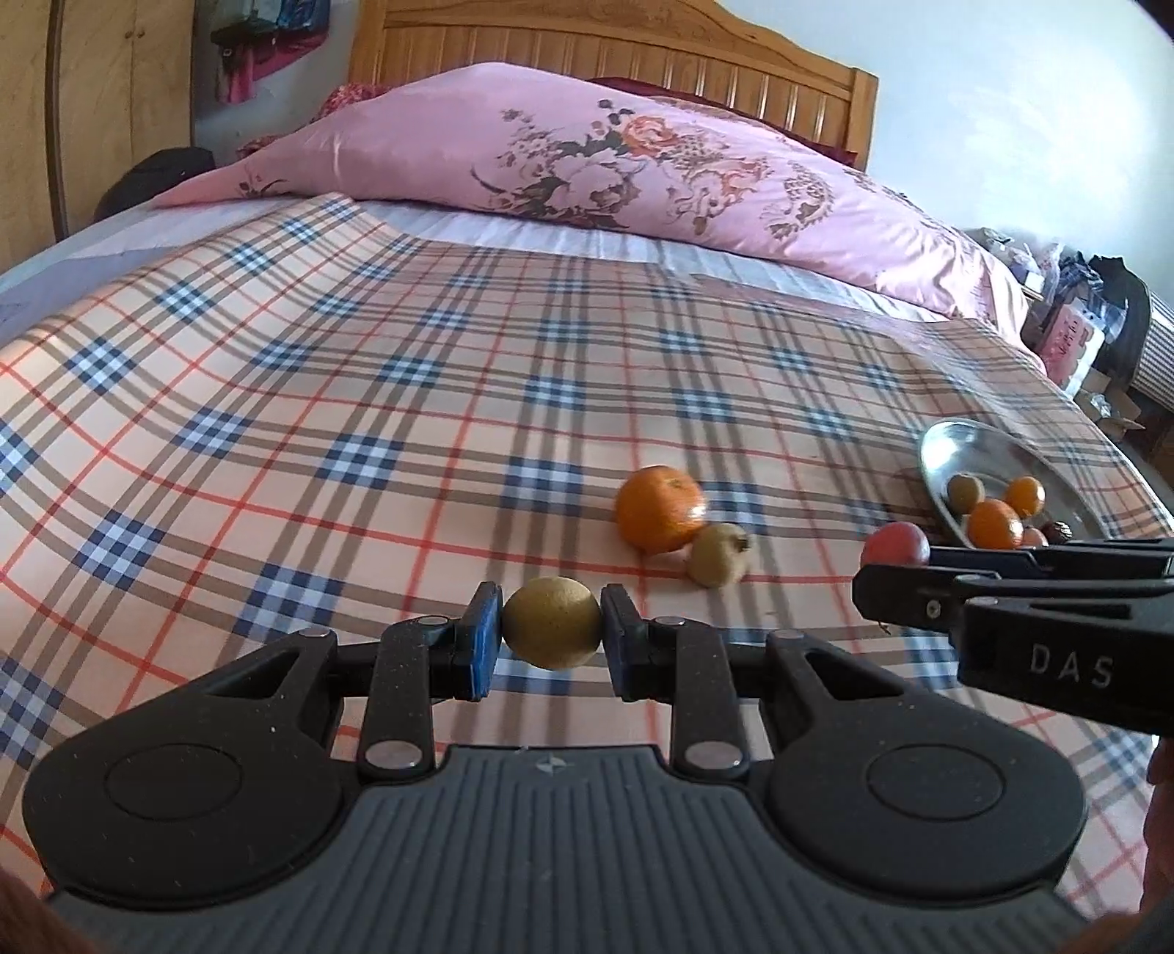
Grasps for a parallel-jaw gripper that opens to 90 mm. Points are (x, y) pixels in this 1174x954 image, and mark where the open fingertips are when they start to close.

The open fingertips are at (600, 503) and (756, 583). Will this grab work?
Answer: Yes

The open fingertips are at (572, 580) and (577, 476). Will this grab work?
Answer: No

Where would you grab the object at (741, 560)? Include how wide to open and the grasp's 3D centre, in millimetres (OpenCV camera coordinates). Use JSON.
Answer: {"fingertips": [[618, 576], [718, 498]], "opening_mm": 80, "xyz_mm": [54, 33, 251]}

